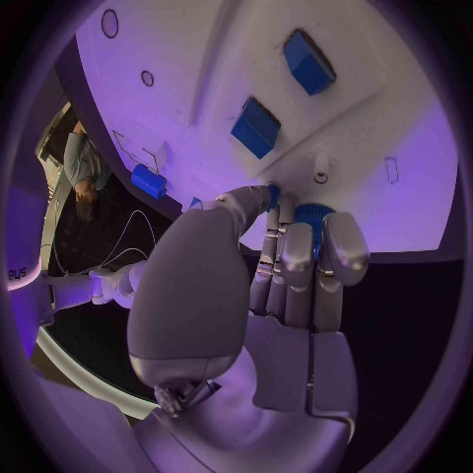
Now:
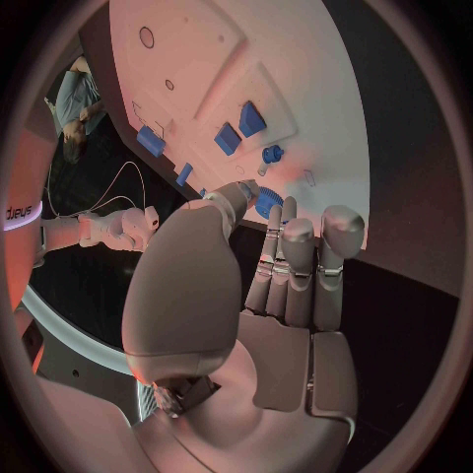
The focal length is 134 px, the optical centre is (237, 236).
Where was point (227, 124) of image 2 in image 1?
[250, 101]
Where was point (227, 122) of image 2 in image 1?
[250, 98]
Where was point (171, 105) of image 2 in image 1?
[159, 118]
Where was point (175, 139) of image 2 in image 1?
[175, 170]
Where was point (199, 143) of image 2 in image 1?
[206, 164]
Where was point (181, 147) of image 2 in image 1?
[185, 179]
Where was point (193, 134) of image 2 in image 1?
[196, 152]
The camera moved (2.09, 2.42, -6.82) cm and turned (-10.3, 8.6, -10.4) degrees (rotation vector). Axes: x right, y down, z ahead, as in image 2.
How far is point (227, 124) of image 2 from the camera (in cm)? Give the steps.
In image 1: (250, 101)
Lens distortion: too large to triangulate
Depth by eye ≈ 11.4 cm
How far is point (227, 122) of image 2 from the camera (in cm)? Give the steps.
In image 1: (250, 98)
Lens distortion: too large to triangulate
Depth by eye ≈ 11.4 cm
